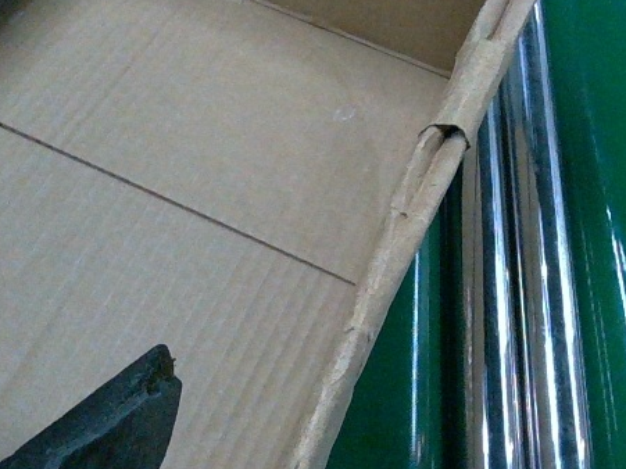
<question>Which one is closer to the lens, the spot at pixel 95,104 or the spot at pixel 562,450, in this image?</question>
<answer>The spot at pixel 562,450</answer>
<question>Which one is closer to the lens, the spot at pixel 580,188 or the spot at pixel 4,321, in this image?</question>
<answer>The spot at pixel 4,321</answer>
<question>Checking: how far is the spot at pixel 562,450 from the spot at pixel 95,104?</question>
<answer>0.314 m</answer>
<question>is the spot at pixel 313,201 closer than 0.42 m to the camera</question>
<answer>Yep</answer>
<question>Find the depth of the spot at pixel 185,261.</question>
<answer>0.289 m</answer>
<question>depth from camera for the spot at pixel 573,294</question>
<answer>0.300 m</answer>
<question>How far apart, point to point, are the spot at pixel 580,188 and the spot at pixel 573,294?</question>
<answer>0.070 m</answer>
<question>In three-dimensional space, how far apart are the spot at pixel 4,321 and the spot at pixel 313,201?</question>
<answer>0.160 m</answer>
